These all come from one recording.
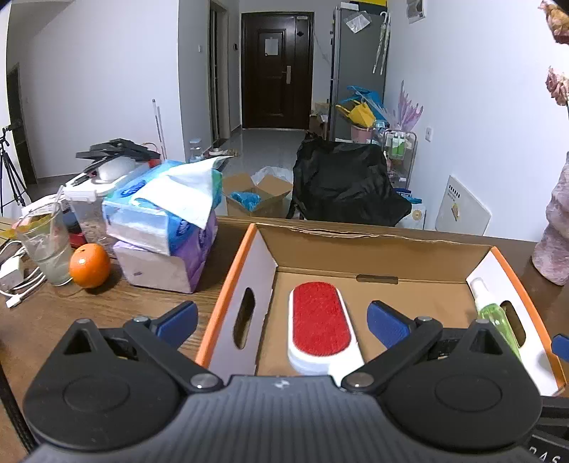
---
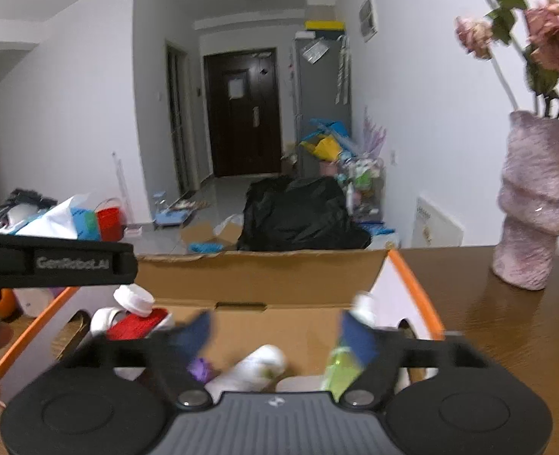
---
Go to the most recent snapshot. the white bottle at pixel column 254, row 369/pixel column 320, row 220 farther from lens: Pixel column 320, row 220.
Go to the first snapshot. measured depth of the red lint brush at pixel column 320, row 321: 8.7 inches.
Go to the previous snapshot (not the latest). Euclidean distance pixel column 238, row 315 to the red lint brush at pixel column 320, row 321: 2.9 inches.
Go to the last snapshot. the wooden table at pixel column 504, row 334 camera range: 8.8 inches.
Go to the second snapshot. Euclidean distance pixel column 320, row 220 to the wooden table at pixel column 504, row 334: 45.3 inches.
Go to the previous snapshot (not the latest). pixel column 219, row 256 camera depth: 14.6 inches.
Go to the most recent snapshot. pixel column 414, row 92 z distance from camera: 46.7 inches.
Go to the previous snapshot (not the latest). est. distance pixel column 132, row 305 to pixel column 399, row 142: 68.5 inches.
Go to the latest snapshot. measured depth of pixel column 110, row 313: 9.2 inches.
